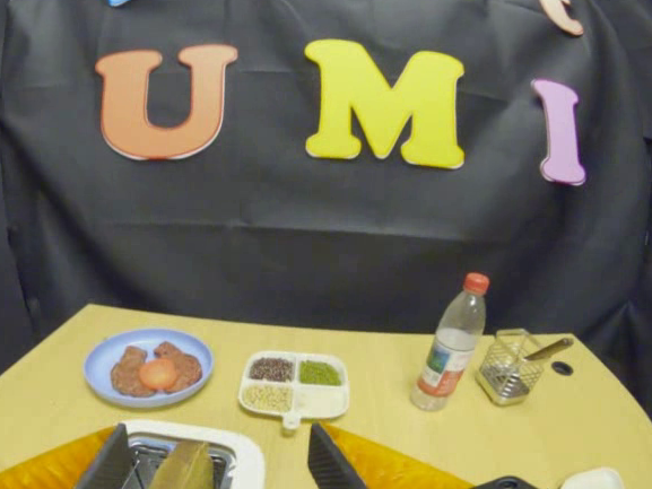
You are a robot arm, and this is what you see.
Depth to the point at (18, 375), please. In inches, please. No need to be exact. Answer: 15 in.
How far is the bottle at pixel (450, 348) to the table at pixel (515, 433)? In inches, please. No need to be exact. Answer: 8 in.
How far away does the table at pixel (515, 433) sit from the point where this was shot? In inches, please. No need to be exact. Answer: 17 in.
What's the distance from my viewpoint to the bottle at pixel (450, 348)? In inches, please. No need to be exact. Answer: 18 in.
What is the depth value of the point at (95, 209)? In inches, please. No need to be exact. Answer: 27 in.
